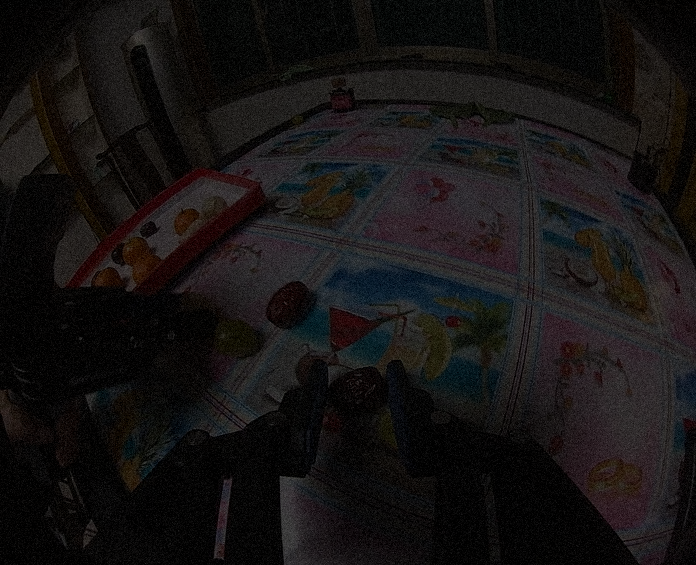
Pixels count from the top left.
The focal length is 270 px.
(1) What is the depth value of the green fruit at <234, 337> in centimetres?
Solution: 14.6
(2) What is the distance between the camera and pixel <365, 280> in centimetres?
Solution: 18.1
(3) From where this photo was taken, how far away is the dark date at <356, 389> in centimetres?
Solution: 11.3
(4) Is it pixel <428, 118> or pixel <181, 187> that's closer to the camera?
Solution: pixel <181, 187>
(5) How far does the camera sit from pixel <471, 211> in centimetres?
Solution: 21.4
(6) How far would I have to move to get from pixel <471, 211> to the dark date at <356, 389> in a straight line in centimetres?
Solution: 18.6
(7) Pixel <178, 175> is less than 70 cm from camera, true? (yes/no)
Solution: No.
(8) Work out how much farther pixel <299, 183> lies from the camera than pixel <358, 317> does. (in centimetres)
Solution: 13.1
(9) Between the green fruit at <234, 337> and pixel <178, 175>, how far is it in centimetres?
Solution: 192.9
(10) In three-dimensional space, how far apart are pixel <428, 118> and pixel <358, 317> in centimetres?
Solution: 46.2
